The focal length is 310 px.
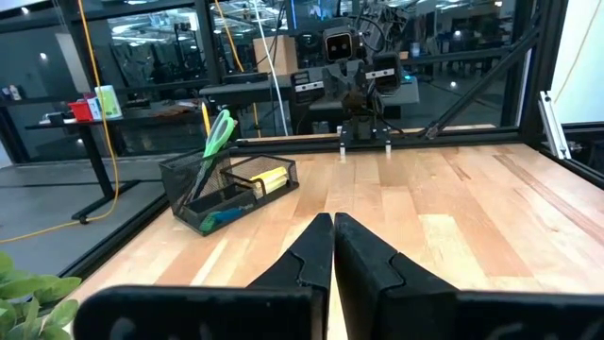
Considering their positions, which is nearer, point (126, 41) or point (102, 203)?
point (102, 203)

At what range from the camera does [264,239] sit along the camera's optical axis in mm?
432

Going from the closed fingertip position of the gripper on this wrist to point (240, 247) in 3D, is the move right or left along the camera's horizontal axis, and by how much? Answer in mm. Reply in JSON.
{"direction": "left", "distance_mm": 98}

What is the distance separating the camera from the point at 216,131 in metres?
0.516

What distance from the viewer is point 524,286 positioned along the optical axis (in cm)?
30.4

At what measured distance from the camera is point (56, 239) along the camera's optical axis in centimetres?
217.7

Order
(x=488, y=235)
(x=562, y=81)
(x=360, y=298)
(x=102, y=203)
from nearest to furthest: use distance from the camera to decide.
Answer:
(x=360, y=298) < (x=488, y=235) < (x=562, y=81) < (x=102, y=203)

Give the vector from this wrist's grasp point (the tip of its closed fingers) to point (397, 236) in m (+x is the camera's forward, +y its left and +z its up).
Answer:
(0.296, -0.114, -0.065)

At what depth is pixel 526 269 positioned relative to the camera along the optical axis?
1.067ft

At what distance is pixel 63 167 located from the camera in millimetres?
3885

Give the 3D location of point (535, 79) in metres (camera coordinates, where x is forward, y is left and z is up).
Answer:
(0.622, -0.475, 0.192)

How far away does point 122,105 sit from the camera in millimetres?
2597

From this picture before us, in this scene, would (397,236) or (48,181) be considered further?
(48,181)

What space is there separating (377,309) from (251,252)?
1.197 ft

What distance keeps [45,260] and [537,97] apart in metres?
2.616

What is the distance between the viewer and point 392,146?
722 millimetres

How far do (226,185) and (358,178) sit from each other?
0.817 ft

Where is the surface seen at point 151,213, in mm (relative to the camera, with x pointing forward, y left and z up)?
(515, 260, -69)

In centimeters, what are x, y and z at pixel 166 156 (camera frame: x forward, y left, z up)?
(375.5, 170.2, 20.7)

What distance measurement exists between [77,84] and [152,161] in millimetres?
1274

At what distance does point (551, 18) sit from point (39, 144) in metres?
5.177

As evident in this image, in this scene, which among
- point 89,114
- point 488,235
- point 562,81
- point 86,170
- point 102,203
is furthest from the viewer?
point 86,170

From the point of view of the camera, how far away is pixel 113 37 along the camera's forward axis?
3415mm

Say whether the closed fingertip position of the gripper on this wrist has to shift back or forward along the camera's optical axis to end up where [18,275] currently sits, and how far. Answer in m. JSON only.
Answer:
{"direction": "forward", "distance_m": 0.093}

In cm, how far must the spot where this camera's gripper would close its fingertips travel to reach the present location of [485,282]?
28.7

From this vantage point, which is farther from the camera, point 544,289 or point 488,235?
point 488,235

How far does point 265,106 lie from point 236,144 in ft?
1.663
